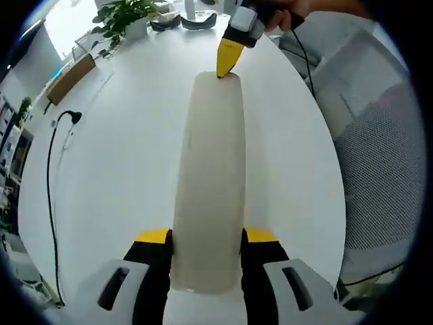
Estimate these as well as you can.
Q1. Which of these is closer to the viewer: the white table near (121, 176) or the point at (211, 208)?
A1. In the depth comparison of the white table near (121, 176) and the point at (211, 208), the closer one is the point at (211, 208).

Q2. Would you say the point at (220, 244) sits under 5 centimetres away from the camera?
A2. nope

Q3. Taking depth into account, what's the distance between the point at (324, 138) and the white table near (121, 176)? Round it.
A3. The straight-line distance between the point at (324, 138) and the white table near (121, 176) is 35 centimetres.

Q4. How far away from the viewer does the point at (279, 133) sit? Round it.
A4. Measured from the camera, the point at (279, 133) is 20 centimetres away.

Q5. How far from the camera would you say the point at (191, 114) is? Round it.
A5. The z-distance from the camera to the point at (191, 114) is 12 centimetres.

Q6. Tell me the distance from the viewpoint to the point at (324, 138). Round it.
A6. The point at (324, 138) lies at roughly 20 centimetres from the camera.

